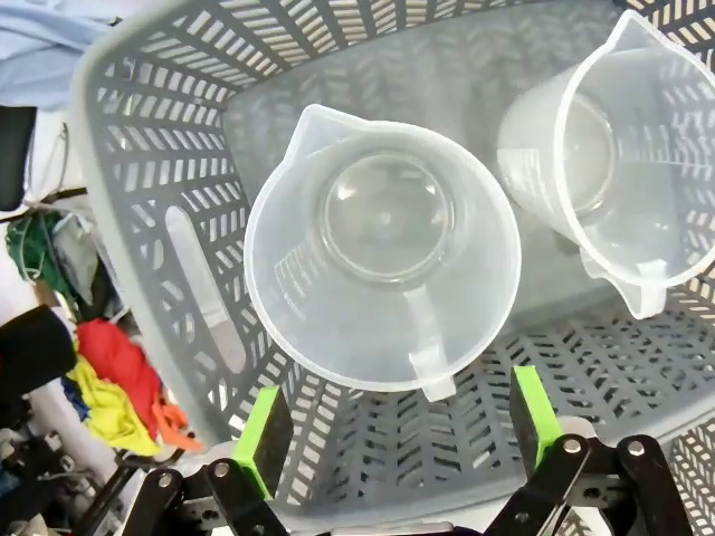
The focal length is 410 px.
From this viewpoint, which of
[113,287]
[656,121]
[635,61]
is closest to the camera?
[635,61]

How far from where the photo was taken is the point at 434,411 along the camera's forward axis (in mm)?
212

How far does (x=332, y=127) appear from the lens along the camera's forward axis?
4.93 inches

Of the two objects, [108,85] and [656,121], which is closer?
[108,85]

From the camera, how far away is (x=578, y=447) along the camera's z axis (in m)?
0.086

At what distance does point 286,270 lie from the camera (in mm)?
173

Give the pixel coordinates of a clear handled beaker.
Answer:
(381, 262)

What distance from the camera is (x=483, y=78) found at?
0.214 metres

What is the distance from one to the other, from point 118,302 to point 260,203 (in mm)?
1283

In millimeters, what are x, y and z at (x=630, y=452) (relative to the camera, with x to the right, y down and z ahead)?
(68, 45, 80)

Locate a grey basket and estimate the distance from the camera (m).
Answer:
(201, 223), 0.190 m

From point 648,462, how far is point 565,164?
0.622 feet

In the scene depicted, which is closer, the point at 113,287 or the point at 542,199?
the point at 542,199

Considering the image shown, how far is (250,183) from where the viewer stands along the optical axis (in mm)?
243

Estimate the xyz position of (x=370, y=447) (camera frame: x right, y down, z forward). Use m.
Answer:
(0.005, 0.092, 0.203)

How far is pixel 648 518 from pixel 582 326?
0.189 metres

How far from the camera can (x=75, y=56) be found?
0.766 metres

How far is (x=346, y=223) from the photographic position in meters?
0.246
